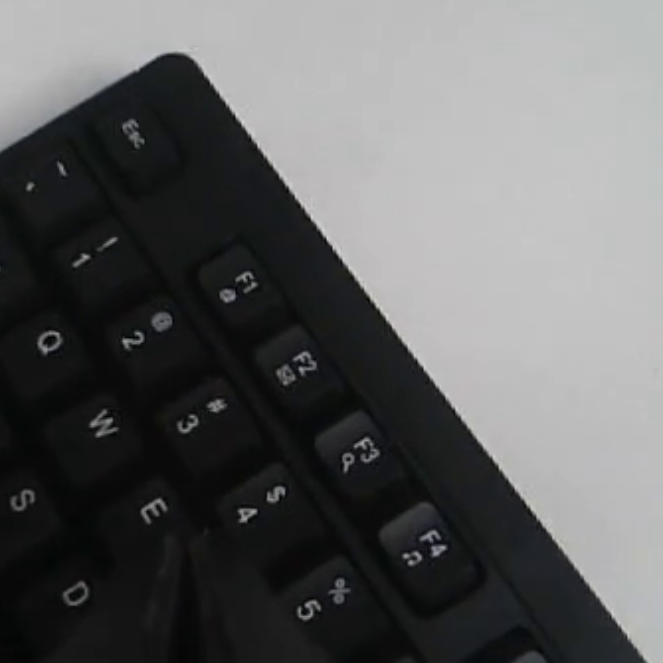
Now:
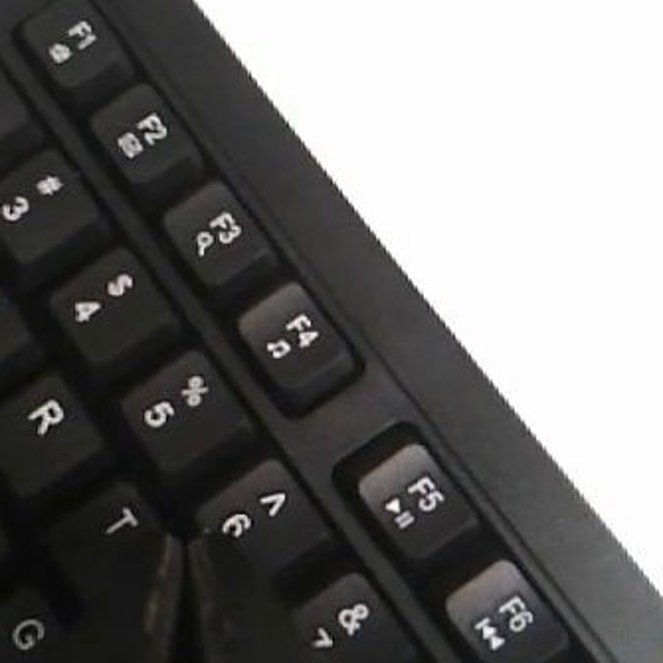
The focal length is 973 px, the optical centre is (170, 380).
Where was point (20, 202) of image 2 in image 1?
[192, 418]
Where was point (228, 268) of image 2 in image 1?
[370, 485]
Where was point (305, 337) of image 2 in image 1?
[436, 549]
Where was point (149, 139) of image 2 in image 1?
[302, 371]
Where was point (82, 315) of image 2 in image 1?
[244, 520]
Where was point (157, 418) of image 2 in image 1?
[307, 613]
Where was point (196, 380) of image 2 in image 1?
[341, 582]
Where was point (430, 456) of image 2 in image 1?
[546, 661]
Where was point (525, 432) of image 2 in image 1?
[625, 643]
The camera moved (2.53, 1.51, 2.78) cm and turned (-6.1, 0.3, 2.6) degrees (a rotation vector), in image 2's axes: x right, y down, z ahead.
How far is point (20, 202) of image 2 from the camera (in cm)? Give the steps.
Match in image 1: (192, 418)
Lens distortion: small
Corrected for the turn = (192, 418) rotated by (6.1, -0.3, -2.6) degrees = (186, 313)
Parallax in x = 186 - 20 = 166 px
Pixels from centre = 186 - 170 = 16 px
Depth = (focal length * move right - pixels from centre * move ahead) / parallax = (973 * 2.53 - 16 * 2.78) / 166 = (2461.69 - 44.48) / 166 = 2417.21 / 166 = 14.6 cm
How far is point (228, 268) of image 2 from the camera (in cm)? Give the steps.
Match in image 1: (370, 485)
Lens distortion: small
Corrected for the turn = (370, 485) rotated by (6.1, -0.3, -2.6) degrees = (366, 372)
Parallax in x = 366 - 228 = 138 px
Pixels from centre = 366 - 170 = 196 px
Depth = (focal length * move right - pixels from centre * move ahead) / parallax = (973 * 2.53 - 196 * 2.78) / 138 = (2461.69 - 544.88) / 138 = 1916.81 / 138 = 13.9 cm
